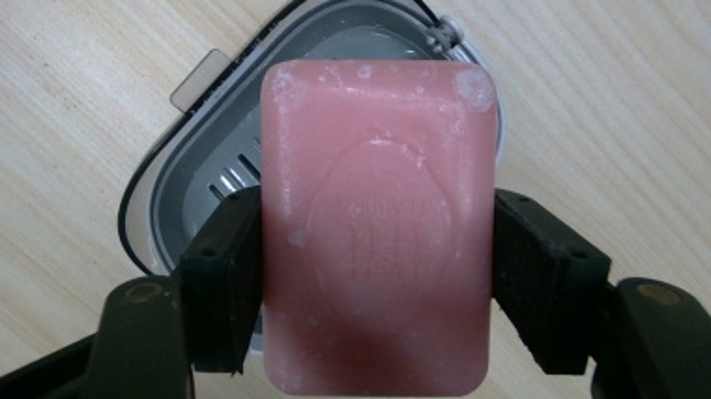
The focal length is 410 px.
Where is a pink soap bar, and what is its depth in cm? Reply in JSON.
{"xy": [377, 130], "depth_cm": 8.1}
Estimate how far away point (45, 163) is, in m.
0.179
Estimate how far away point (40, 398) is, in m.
0.060
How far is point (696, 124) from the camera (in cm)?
18.0
